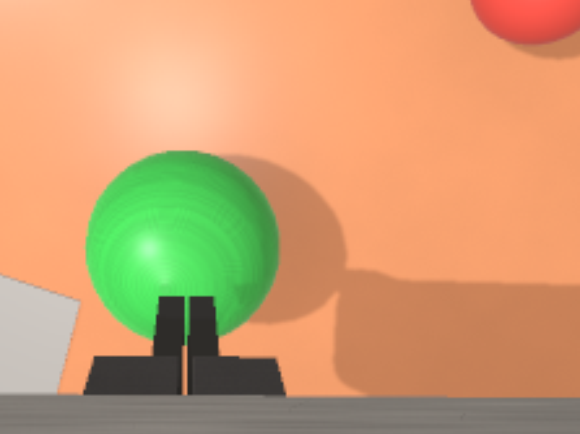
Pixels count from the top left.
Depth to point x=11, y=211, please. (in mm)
241
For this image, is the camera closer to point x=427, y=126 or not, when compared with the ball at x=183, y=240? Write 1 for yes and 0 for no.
0
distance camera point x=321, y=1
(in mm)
216
